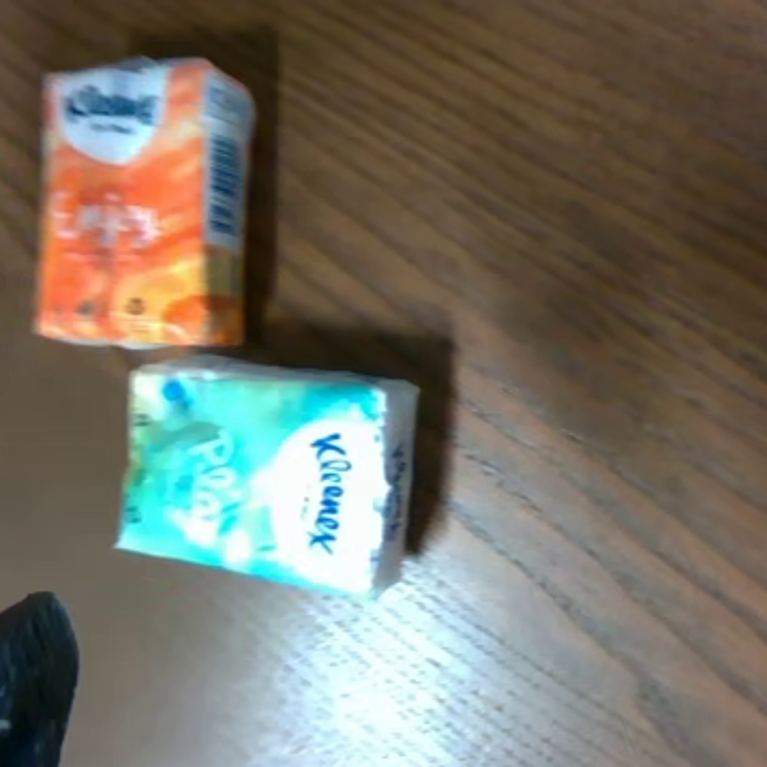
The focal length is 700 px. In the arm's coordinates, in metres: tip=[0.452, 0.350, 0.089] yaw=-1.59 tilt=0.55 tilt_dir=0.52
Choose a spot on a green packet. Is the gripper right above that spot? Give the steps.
Green packet: pixel (271, 446)
Spot straight below the gripper: (514, 527)
Gap right in the picture ≈ -0.053 m
Gap up in the picture ≈ 0.022 m
Picture right, in the arm's axes = (cos(yaw), sin(yaw)) = (cos(-1.59), sin(-1.59)) = (-0.019, -1.000)
Picture up, in the arm's axes = (-sin(yaw), cos(yaw)) = (1.000, -0.019)
Move = gap right * picture right + gap up * picture up = -0.053 * (-0.019, -1.000) + 0.022 * (1.000, -0.019) = (0.023, 0.053) m
Goal = tip + move = (0.452, 0.350) + (0.023, 0.053) = (0.475, 0.403) m
Length of the move = sqrt(0.023^2 + 0.053^2) = 0.058 m
Lined up (within 0.02 m)? 0.058 >= 0.02, so no
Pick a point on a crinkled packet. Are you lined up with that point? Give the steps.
Crinkled packet: pixel (146, 118)
Spot straight below the gripper: (514, 527)
Gap right in the picture ≈ -0.092 m
Gap up in the picture ≈ 0.107 m
Picture right, in the arm's axes = (cos(yaw), sin(yaw)) = (cos(-1.59), sin(-1.59)) = (-0.019, -1.000)
Picture up, in the arm's axes = (-sin(yaw), cos(yaw)) = (1.000, -0.019)
Move = gap right * picture right + gap up * picture up = -0.092 * (-0.019, -1.000) + 0.107 * (1.000, -0.019) = (0.109, 0.090) m
Goal = tip + move = (0.452, 0.350) + (0.109, 0.090) = (0.561, 0.440) m
Length of the move = sqrt(0.109^2 + 0.090^2) = 0.141 m
Lined up (within 0.02 m)? 0.141 >= 0.02, so no
